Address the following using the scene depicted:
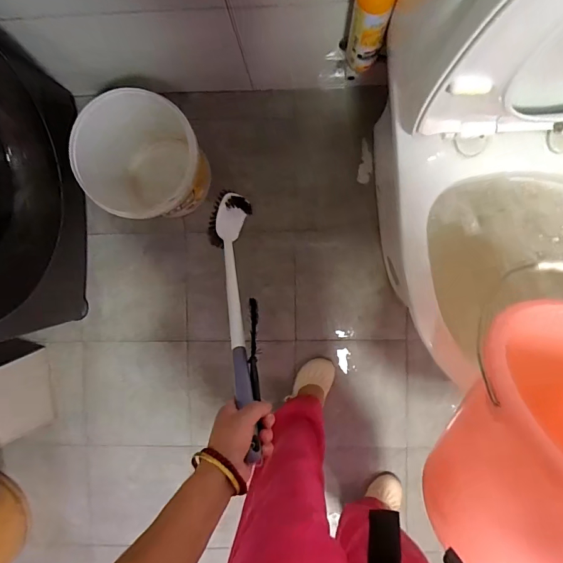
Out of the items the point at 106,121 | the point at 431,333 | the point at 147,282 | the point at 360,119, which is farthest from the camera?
the point at 147,282

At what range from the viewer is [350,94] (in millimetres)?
1054

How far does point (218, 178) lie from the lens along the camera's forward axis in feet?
3.776

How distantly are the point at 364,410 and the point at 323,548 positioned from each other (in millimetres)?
594

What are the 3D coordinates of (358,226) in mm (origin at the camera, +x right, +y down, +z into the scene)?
(212, -151, 1108)

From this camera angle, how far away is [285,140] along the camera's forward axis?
3.750 feet

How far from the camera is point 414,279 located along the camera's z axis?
69.2cm

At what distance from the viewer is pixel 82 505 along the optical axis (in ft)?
3.910

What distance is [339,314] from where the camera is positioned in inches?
44.47

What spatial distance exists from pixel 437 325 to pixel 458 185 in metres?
0.264

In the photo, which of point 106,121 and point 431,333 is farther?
point 106,121

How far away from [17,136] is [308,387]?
901mm

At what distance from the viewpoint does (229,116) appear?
1136mm

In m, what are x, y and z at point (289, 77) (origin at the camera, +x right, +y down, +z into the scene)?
(0.022, -0.535, 1.055)

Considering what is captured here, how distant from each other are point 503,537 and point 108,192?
0.974 m

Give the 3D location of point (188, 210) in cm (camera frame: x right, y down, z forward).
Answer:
(-24.9, -18.9, 107.5)

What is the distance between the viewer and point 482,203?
0.753 m

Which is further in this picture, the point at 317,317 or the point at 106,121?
the point at 317,317

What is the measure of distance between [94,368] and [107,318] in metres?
0.154

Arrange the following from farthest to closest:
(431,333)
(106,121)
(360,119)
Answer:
(360,119)
(106,121)
(431,333)

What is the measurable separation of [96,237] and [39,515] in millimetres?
954

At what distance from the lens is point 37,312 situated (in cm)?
85.5

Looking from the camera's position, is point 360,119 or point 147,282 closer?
point 360,119
